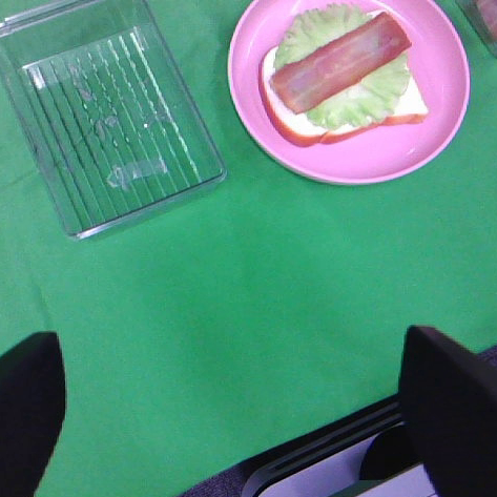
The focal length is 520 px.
The sandwich @ <336, 81> left of the gripper? (yes/no)
No.
Measure how far the sandwich @ <336, 81> sits above or below the gripper's centerline in the wrist view. Measure in inches. Just the number. Use signs: + is down.
-1.3
Would the hand remain short of the sandwich @ <336, 81> following a 9 inches forward move along its axis? (yes/no)
Yes.
